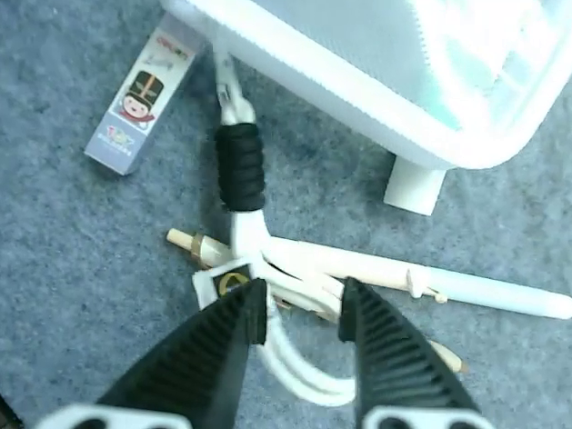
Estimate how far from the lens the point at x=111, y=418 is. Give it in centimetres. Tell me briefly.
From the lens, the point at x=111, y=418 is about 7.2 centimetres away.
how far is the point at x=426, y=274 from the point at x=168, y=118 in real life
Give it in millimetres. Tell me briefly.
The Euclidean distance from the point at x=168, y=118 to the point at x=426, y=274 measures 124 millimetres.
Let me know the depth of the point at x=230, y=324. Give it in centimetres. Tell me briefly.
The point at x=230, y=324 is at a depth of 10.7 centimetres.
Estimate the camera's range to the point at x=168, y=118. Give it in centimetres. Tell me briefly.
The estimated depth of the point at x=168, y=118 from the camera is 16.4 centimetres.
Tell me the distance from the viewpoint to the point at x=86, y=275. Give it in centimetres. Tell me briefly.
Seen from the camera, the point at x=86, y=275 lies at a depth of 17.4 centimetres.
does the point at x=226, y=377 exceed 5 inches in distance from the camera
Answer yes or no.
no
